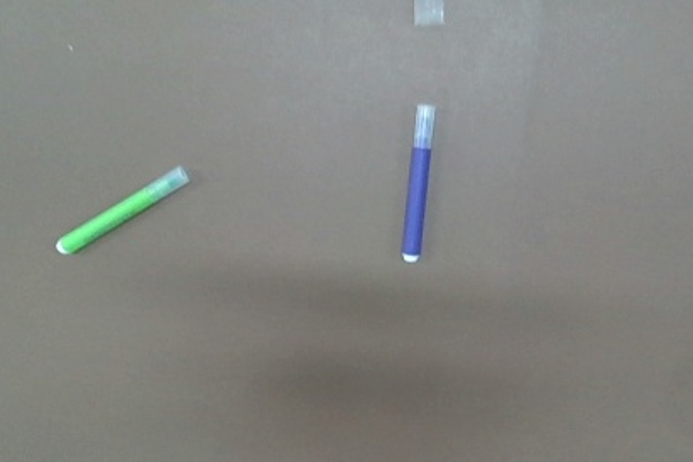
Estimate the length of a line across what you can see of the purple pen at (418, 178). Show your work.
Real size: about 13.1 cm
Edge pixels: (410, 261), (426, 106)
Apparent size = sqrt((426 - 410)^2 + (261 - 106)^2) = 156 px
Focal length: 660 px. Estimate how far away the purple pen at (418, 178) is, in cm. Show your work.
Depth = focal length * real size / apparent size = 660 * 13.1 / 156 = 55.4 cm
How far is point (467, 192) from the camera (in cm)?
56.0
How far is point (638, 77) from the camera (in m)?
0.539
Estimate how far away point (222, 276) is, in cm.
57.9
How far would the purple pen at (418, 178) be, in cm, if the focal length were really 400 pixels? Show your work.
Depth = focal length * real size / apparent size = 400 * 13.1 / 156 = 33.6 cm
